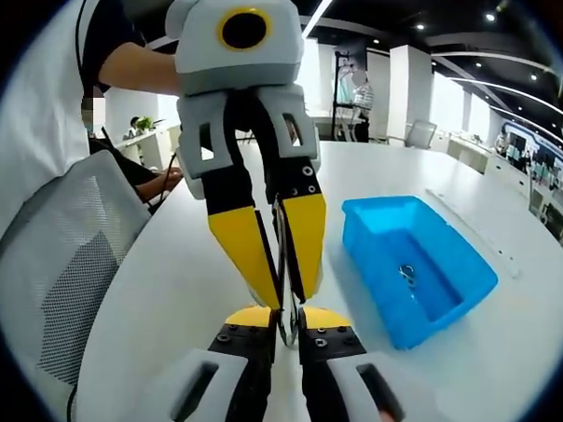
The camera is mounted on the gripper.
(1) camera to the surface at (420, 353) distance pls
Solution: Roughly 10.0 centimetres.
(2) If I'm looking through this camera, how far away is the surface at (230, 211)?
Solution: Its depth is about 8.2 centimetres.
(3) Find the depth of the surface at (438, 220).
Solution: 18.3 centimetres from the camera.
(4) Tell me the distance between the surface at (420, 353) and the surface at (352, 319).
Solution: That's roughly 7.5 centimetres.
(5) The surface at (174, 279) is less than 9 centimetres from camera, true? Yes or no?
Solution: No.
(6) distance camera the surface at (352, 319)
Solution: Close to 14.4 centimetres.
